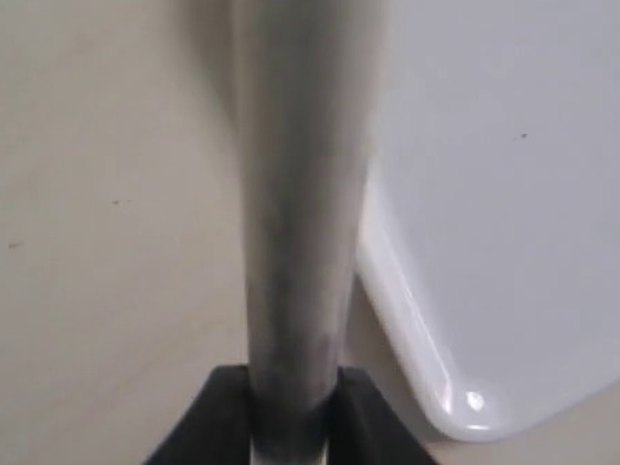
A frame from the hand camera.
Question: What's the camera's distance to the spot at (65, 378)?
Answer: 19.6 cm

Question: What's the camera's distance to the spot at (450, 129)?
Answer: 19.4 cm

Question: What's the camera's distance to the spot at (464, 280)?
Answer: 21.7 cm

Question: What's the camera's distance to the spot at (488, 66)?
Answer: 19.0 cm

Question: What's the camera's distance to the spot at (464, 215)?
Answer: 20.8 cm

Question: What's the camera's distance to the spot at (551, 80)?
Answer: 19.7 cm

